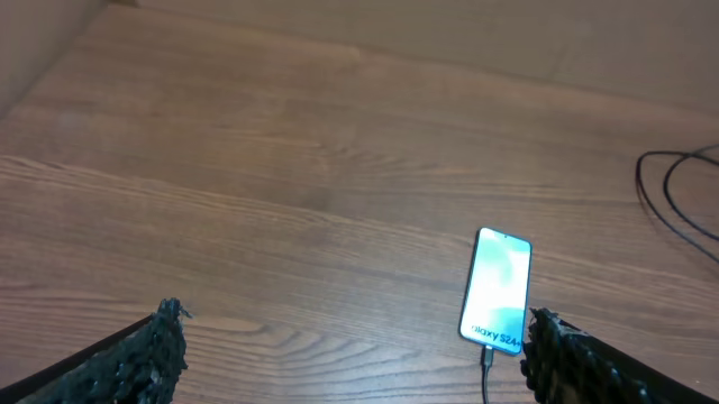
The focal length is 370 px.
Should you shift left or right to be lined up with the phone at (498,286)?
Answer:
Right
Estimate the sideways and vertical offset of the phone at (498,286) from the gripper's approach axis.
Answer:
Right 7.0 inches and down 9.2 inches
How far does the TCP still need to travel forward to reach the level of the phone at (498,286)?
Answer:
12.0 inches
